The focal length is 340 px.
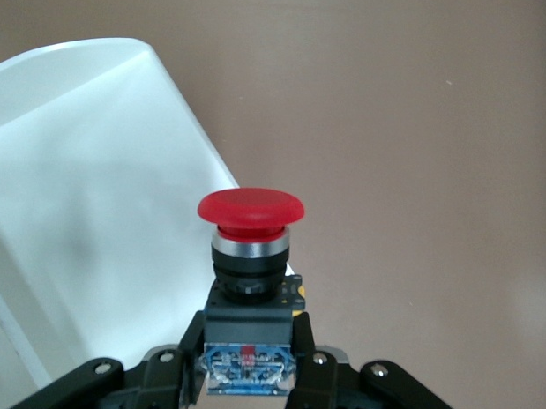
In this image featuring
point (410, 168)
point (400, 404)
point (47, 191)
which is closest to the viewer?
point (400, 404)

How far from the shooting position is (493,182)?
1.601 ft

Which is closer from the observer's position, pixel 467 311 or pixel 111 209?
pixel 111 209

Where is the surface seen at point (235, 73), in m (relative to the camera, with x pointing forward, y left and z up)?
(0.470, 0.052, 0.180)

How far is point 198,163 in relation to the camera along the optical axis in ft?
1.02

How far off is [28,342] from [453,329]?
1.577 ft

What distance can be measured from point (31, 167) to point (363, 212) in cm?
37.7

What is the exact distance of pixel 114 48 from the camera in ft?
0.93

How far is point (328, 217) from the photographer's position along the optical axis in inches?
18.13

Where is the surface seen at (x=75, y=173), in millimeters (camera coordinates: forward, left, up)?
(300, 174, 28)

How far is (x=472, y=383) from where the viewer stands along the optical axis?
45.3 centimetres

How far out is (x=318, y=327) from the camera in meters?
0.44

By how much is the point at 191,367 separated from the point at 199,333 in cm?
1.5

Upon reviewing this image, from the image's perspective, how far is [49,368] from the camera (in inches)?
10.02

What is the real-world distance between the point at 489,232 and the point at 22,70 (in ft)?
1.83

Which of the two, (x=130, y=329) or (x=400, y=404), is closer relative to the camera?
(x=400, y=404)

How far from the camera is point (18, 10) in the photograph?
452mm

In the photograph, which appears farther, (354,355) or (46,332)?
(354,355)

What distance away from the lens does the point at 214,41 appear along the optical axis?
0.47 meters

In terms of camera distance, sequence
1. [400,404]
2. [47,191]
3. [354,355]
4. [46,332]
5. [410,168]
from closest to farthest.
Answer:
[400,404] < [46,332] < [47,191] < [354,355] < [410,168]

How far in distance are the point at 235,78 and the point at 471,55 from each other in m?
0.35

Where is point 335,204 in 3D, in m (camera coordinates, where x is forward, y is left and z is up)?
(0.463, -0.085, 0.001)

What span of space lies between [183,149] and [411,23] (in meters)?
0.41
